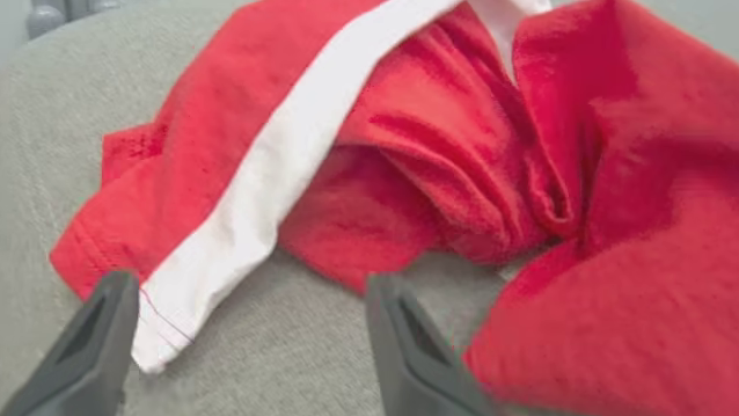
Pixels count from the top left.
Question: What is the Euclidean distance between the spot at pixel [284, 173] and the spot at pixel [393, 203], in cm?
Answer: around 4.4 cm

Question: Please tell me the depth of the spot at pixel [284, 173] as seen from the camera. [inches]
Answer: around 6.6 in

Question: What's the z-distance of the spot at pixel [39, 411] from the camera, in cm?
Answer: around 6.7 cm

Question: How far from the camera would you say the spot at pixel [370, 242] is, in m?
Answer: around 0.200 m

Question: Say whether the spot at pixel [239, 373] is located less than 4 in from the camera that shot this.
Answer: no

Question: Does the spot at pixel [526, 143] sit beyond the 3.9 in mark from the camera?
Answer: yes

